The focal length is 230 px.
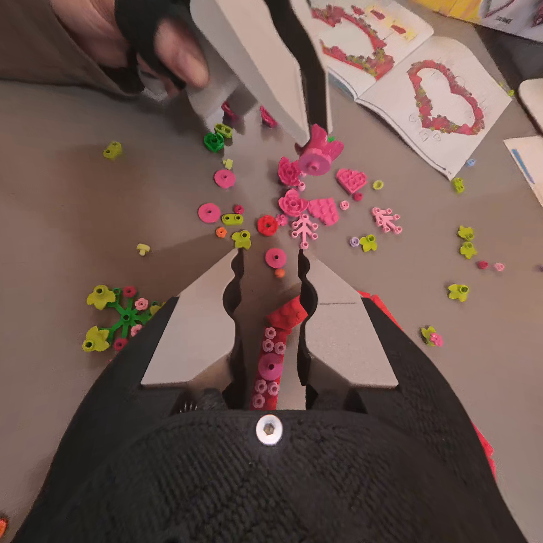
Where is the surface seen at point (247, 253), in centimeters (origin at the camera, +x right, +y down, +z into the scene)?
(-1.8, -1.3, 17.1)

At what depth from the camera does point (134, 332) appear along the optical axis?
140 millimetres

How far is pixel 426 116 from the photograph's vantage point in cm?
23.6

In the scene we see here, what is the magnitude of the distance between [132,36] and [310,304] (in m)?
0.15

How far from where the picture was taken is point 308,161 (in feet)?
0.35

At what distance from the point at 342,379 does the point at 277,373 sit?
0.09 meters

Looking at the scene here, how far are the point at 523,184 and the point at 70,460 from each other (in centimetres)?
38.5

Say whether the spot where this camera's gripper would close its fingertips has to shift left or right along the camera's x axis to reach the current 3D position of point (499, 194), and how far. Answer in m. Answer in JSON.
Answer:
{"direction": "right", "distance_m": 0.231}

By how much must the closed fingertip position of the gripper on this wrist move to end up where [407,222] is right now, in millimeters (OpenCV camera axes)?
(122, -30, 49)

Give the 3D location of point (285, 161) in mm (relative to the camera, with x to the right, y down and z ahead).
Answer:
(11, -88, 181)

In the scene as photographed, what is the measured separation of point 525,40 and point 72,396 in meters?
0.63

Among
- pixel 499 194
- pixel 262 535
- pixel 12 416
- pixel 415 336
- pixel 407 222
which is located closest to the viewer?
pixel 262 535

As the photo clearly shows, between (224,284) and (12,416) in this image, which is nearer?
(224,284)

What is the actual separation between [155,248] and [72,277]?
0.172ft

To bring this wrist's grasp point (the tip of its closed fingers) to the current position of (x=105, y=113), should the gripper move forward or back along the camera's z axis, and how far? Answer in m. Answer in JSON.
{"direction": "forward", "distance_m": 0.027}

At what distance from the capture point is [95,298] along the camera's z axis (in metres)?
0.14

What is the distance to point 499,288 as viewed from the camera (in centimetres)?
20.0

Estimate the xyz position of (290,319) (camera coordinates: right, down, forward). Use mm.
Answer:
(13, 32, 153)

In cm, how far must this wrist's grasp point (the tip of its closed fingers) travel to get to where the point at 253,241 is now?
2.7

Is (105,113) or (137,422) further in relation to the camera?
(105,113)

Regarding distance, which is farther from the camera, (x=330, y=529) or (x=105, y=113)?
(x=105, y=113)

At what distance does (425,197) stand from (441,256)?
58 mm

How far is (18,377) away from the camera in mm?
129

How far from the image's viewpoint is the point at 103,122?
178mm

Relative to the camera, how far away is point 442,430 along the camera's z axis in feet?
0.17

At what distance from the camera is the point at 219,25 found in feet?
0.28

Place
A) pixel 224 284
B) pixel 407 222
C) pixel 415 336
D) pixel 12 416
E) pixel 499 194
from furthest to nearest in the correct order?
1. pixel 499 194
2. pixel 407 222
3. pixel 415 336
4. pixel 12 416
5. pixel 224 284
